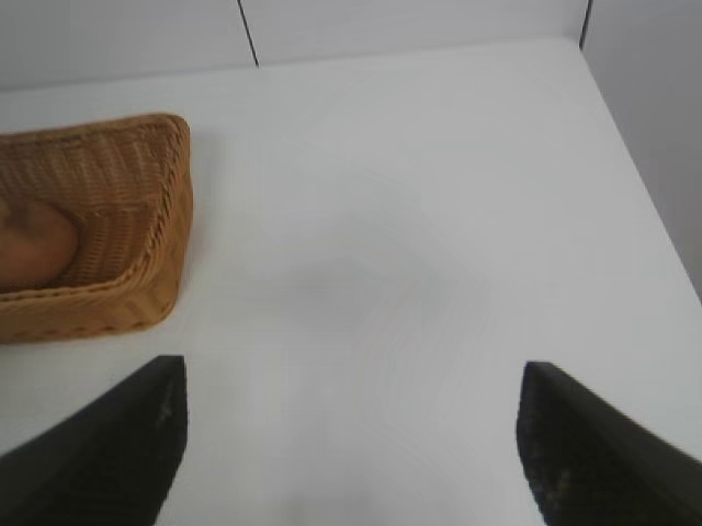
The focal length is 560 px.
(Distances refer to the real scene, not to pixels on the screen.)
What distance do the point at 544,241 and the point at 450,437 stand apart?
18.9 centimetres

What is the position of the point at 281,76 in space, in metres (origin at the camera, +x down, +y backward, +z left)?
(-0.212, -0.682, 0.088)

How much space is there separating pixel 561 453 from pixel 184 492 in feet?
0.997

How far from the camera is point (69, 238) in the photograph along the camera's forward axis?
0.493 m

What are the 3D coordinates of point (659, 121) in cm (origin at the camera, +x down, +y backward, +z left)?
(-12.8, -56.1, -30.2)

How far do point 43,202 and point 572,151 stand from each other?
1.607 feet

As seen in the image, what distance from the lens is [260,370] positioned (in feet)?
1.311

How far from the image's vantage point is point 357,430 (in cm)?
36.2

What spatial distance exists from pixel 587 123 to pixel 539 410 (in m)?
0.516

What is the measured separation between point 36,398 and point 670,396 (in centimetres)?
42.8

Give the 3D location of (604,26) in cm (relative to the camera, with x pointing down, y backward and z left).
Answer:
(-24.3, -61.6, -27.2)

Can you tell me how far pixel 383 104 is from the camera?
2.027ft

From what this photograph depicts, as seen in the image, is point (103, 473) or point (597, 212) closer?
point (103, 473)

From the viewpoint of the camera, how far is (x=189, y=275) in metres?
0.470

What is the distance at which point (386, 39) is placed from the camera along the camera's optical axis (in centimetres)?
67.1

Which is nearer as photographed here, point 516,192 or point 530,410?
point 530,410

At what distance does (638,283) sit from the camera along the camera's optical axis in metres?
0.422

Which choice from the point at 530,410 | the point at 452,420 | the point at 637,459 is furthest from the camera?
the point at 452,420

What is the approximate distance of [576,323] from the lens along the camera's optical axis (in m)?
0.402

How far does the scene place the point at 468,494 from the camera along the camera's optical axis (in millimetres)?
329

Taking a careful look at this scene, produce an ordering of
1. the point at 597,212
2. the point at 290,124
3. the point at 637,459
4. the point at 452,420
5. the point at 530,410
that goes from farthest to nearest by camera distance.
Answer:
the point at 290,124 > the point at 597,212 > the point at 452,420 > the point at 530,410 > the point at 637,459

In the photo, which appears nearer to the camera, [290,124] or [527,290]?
[527,290]

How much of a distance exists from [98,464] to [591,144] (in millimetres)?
542
